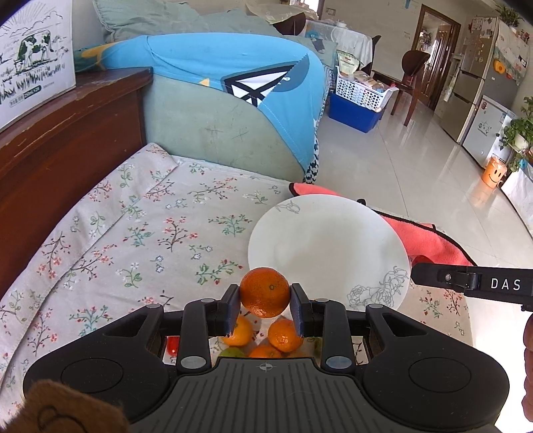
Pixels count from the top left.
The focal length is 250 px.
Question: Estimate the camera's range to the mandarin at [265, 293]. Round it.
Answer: 0.14 metres

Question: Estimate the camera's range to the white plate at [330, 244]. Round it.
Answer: 0.32 metres

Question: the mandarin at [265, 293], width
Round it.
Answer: 0.03 metres

